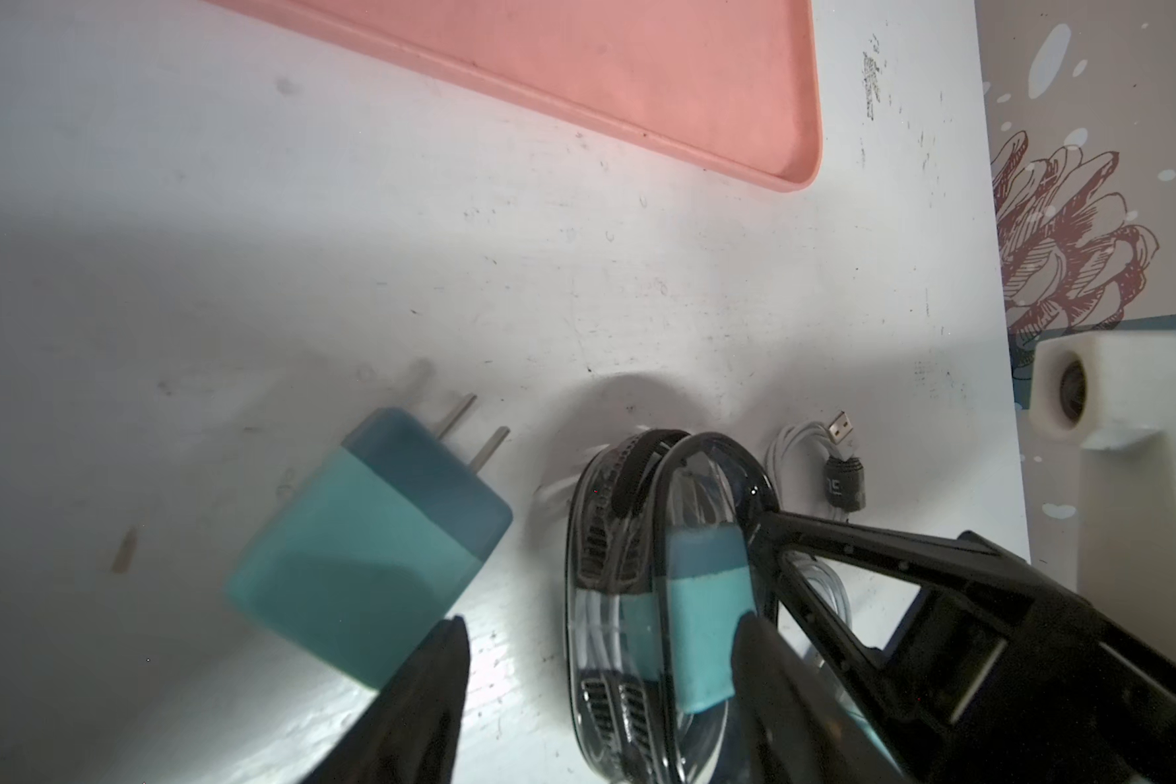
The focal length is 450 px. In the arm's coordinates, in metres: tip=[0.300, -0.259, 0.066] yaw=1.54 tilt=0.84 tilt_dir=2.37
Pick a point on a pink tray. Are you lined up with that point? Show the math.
Pink tray: pixel (692, 78)
Going straight down, the gripper lands at: (496, 579)
Gap right in the picture ≈ 0.081 m
Gap up in the picture ≈ 0.189 m
Picture right, in the arm's axes = (cos(yaw), sin(yaw)) = (cos(1.54), sin(1.54)) = (0.031, 1.000)
Picture up, in the arm's axes = (-sin(yaw), cos(yaw)) = (-1.000, 0.031)
Move = gap right · picture right + gap up · picture up = 0.081 · (0.031, 1.000) + 0.189 · (-1.000, 0.031) = (-0.186, 0.087) m
Target = tip + move = (0.300, -0.259) + (-0.186, 0.087) = (0.114, -0.172) m
Length of the move = √((-0.186)² + 0.087²) = 0.205 m
Lined up (within 0.02 m)? 0.205 ≥ 0.02, so no
